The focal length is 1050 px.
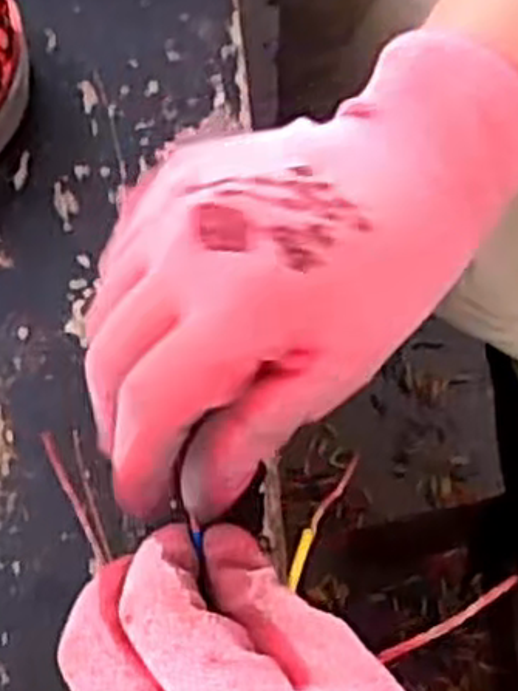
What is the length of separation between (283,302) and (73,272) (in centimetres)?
12.4

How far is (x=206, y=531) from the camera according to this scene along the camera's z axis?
28.9 centimetres

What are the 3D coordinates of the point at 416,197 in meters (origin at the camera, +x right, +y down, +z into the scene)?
(0.039, -0.037, 0.284)

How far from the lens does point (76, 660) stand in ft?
0.821

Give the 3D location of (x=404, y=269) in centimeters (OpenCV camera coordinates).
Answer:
(3.7, -1.9, 28.4)

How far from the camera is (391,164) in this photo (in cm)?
28.7

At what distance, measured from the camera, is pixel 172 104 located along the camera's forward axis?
0.392m

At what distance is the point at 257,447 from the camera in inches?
11.38

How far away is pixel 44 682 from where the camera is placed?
0.314m

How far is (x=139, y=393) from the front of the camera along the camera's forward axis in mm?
274

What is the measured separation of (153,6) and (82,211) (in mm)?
84

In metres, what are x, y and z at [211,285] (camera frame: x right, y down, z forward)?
(-0.012, -0.014, 0.266)

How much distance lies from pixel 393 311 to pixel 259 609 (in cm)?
8.7

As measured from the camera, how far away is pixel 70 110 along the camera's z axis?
39.1 cm

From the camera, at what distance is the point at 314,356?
11.34 inches

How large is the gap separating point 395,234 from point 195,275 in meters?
0.052

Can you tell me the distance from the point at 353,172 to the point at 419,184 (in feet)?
0.056
